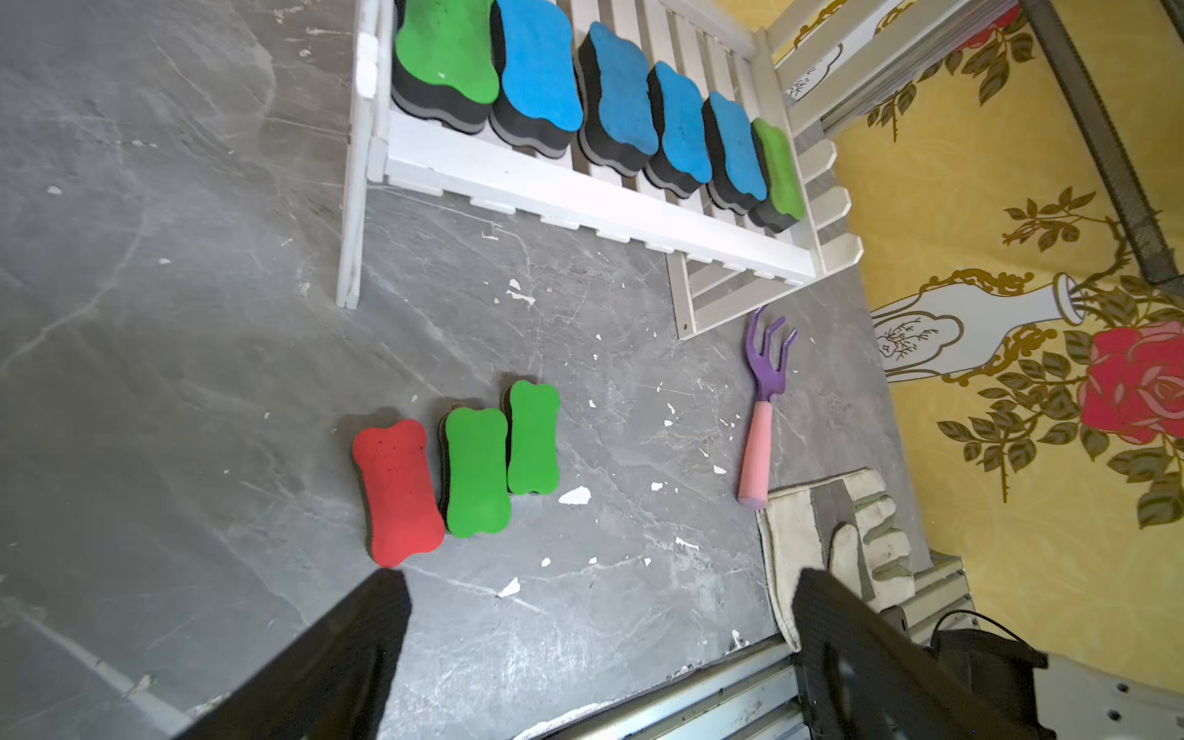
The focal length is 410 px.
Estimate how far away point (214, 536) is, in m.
0.201
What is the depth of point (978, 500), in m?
0.589
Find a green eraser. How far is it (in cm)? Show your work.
Position in the image: (532, 476)
Edge pixels: (510, 437), (555, 437)
Span in the image = 555 - 510 = 45 px
Actual span ~ 3.1 cm
Depth = focal length * actual span / span in the image = 410 * 3.1 / 45 = 28.2 cm
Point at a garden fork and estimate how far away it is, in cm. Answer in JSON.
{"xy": [771, 378], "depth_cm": 45.6}
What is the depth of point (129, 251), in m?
0.211
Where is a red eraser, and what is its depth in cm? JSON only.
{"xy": [388, 451], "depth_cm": 23.2}
